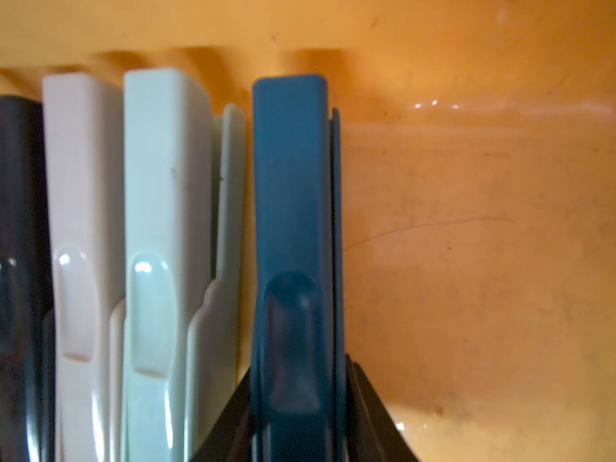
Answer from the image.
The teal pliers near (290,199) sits 74 millimeters from the camera.
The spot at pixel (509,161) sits 88 millimeters from the camera.
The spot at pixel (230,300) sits 96 millimeters from the camera.
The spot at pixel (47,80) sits 76 millimeters from the camera.
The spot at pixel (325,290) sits 75 millimeters from the camera.
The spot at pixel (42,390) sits 90 millimeters from the camera.
